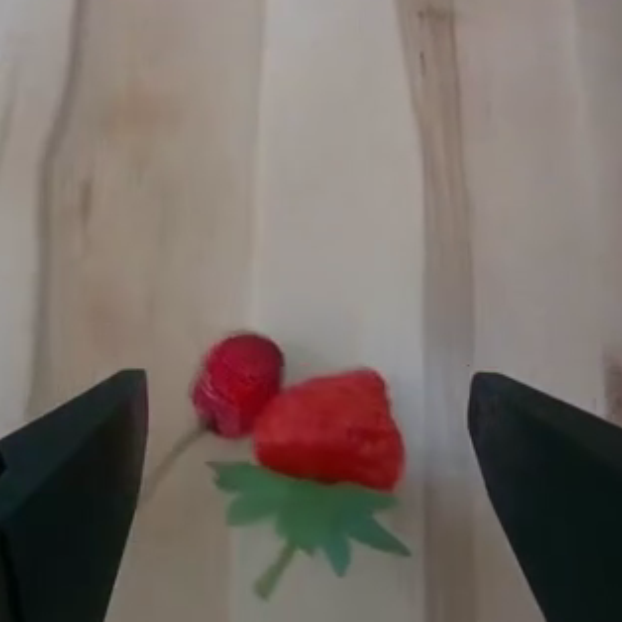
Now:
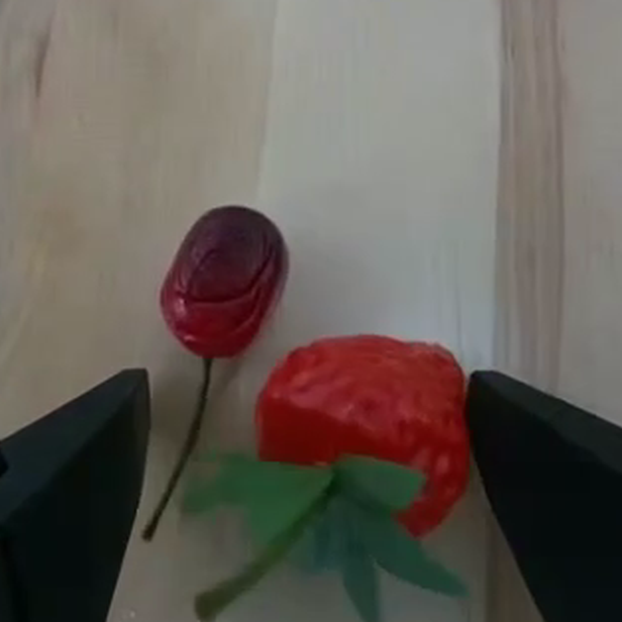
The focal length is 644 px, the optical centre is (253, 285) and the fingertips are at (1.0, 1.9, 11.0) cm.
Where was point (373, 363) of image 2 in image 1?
[334, 395]
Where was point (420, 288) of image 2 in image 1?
[368, 354]
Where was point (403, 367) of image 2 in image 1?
[354, 395]
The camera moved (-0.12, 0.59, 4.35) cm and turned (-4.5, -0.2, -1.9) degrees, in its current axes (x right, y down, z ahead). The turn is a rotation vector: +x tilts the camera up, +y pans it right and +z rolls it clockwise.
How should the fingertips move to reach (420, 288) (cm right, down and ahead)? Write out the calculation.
Same point in image 1: (368, 354)
Lens distortion: small
Corrected for the turn = (368, 354) rotated by (4.5, 0.2, 1.9) degrees = (368, 307)
Disparity in x = 368 - 420 = -52 px
Pixels from centre = 368 - 253 = 115 px
Depth = (focal length · move right - pixels from centre · move ahead) / disparity = (644 · (-0.12) - 115 · 4.35) / (-52) = (-77.28 - 500.25) / (-52) = -577.53 / (-52) = 11.1 cm
Right of the camera = (x - centre x) · depth / focal length = (420 - 253) · 11.1 / 644 = 2.9 cm
Down from the camera = (y - centre y) · depth / focal length = (288 - 285) · 11.1 / 644 = 0.1 cm
From the fingertips = (right, down, depth) - fingertips = (2.9, 0.1, 11.1) - (1.0, 1.9, 11.0) = (1.9, -1.8, 0.1) cm
Between the fingers? maybe
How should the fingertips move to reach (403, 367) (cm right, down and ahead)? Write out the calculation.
Same point in image 1: (354, 395)
Lens distortion: small
Corrected for the turn = (354, 395) rotated by (4.5, 0.2, 1.9) degrees = (352, 347)
Disparity in x = 352 - 403 = -51 px
Pixels from centre = 352 - 253 = 99 px
Depth = (focal length · move right - pixels from centre · move ahead) / disparity = (644 · (-0.12) - 99 · 4.35) / (-51) = (-77.28 - 430.65) / (-51) = -507.93 / (-51) = 10.0 cm
Right of the camera = (x - centre x) · depth / focal length = (403 - 253) · 10.0 / 644 = 2.3 cm
Down from the camera = (y - centre y) · depth / focal length = (367 - 285) · 10.0 / 644 = 1.3 cm
From the fingertips = (right, down, depth) - fingertips = (2.3, 1.3, 10.0) - (1.0, 1.9, 11.0) = (1.3, -0.6, -1.0) cm
Between the fingers? yes
